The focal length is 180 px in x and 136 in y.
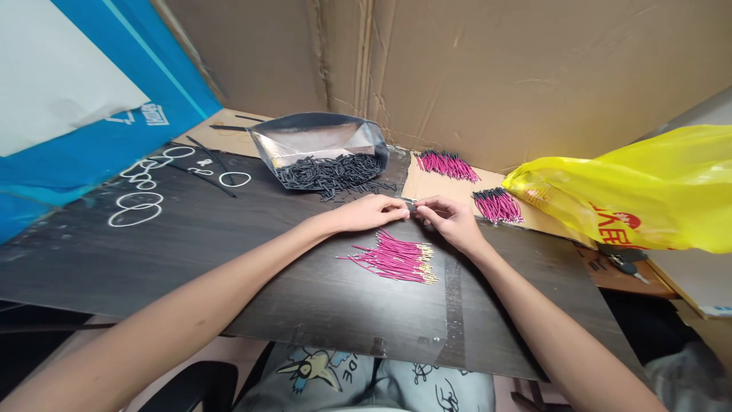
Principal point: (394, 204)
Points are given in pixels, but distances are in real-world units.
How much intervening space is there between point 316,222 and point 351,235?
0.089 m

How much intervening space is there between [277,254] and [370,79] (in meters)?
0.451

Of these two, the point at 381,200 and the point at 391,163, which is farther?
the point at 391,163

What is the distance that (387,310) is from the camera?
231mm

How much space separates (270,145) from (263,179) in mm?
85

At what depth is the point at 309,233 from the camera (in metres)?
0.217

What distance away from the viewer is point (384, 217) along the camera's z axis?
267 millimetres

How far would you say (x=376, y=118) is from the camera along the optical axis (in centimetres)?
43.3

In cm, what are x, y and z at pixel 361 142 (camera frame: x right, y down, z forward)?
(-6.9, -17.4, 38.3)

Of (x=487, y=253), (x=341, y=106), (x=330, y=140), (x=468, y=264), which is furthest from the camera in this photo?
(x=341, y=106)

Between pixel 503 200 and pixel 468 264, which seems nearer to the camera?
pixel 468 264

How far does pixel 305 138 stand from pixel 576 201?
0.557 m

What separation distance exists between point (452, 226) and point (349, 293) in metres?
0.186

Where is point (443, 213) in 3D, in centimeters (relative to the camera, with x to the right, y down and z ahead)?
(9.0, 2.2, 33.2)

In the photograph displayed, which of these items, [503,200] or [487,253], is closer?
[487,253]

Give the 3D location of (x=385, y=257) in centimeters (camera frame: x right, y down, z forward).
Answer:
(-1.3, 10.5, 27.2)

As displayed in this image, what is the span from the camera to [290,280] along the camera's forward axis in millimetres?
235

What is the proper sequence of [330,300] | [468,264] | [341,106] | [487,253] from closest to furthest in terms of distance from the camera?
[330,300]
[487,253]
[468,264]
[341,106]

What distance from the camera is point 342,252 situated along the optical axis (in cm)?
27.2

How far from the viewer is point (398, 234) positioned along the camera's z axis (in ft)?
1.031

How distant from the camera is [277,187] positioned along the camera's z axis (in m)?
0.337

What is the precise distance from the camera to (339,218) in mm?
234

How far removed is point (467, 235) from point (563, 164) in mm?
297
